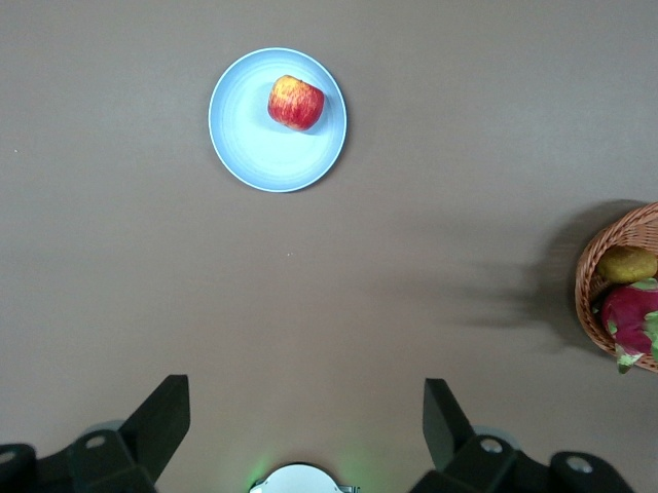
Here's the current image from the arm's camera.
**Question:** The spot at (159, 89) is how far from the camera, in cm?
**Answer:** 59 centimetres

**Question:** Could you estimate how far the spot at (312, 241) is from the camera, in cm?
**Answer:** 63 centimetres

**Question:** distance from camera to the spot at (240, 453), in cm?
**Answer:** 72 centimetres

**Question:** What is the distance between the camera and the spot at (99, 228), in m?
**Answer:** 0.64 metres

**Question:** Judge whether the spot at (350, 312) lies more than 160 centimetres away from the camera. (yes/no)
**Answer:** no

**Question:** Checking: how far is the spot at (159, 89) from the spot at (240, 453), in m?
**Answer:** 0.63 metres

